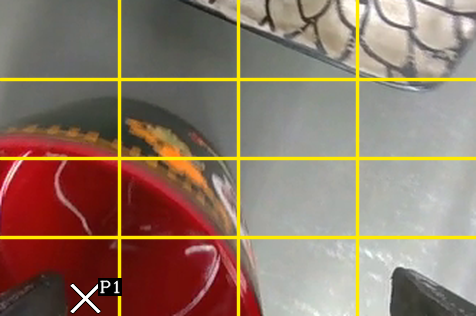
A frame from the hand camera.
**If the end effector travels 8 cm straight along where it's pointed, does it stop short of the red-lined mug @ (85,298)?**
No

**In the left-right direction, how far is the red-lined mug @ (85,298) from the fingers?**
Left: 5.5 cm

